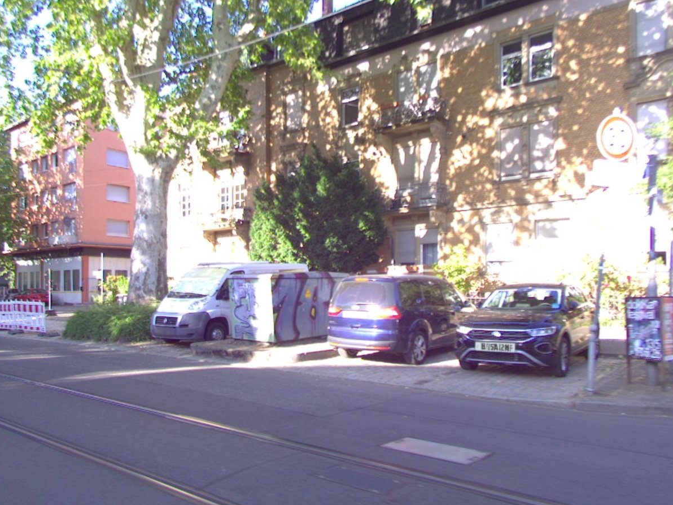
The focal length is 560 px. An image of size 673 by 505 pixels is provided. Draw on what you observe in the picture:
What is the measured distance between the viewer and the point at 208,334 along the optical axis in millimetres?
14120

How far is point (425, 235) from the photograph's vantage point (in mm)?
24829

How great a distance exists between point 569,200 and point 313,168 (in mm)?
10381

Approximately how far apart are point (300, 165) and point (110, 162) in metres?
26.5

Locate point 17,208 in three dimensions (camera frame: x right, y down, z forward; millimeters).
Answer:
(-27804, -3751, 47268)

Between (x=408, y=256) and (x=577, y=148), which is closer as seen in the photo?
(x=577, y=148)

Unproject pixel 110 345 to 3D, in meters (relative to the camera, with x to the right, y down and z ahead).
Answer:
(-6.29, 2.51, 15.14)

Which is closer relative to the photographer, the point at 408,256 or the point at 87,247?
the point at 408,256

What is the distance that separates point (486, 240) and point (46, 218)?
127 feet

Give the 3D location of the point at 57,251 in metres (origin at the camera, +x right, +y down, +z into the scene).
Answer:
(-22.22, -0.14, 43.35)

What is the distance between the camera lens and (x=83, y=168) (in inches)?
1688

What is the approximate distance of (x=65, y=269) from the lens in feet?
146

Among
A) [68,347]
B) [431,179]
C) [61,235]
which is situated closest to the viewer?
[68,347]

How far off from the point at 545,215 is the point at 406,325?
12858mm

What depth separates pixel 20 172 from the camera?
138ft

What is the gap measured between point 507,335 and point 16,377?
861 centimetres

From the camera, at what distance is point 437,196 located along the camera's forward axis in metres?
23.5

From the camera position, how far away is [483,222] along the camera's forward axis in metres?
23.1

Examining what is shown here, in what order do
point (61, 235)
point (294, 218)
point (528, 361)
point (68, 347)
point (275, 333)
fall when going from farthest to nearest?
point (61, 235), point (294, 218), point (68, 347), point (275, 333), point (528, 361)

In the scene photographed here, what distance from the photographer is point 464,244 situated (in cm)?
2354

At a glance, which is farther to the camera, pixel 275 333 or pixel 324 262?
pixel 324 262

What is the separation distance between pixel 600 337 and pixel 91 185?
40.7 m

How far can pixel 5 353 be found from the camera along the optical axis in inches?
531
